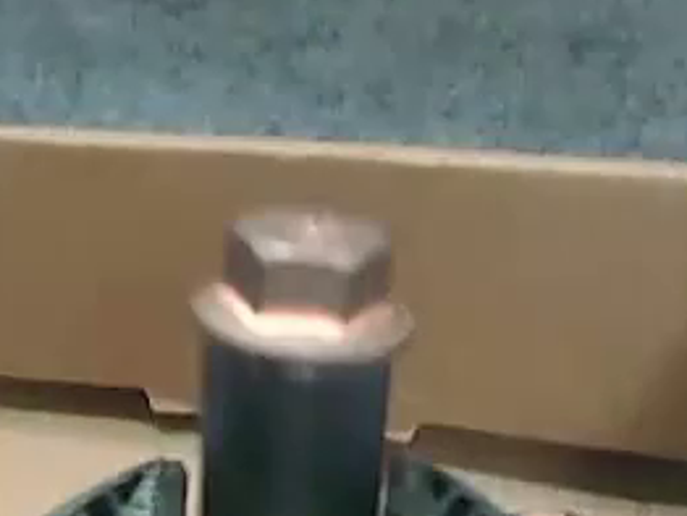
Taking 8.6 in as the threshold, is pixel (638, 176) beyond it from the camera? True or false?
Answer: False
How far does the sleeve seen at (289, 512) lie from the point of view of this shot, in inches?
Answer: The estimated depth of the sleeve seen at (289, 512) from the camera is 4 in.
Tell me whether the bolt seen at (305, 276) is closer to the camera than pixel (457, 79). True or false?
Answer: True
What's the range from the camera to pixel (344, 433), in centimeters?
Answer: From the viewpoint of this photo, pixel (344, 433) is 10 cm away.
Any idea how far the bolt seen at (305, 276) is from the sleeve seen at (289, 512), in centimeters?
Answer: The real-world distance between the bolt seen at (305, 276) and the sleeve seen at (289, 512) is approximately 2 cm.
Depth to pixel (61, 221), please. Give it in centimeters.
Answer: The distance from the camera to pixel (61, 221) is 20 cm.
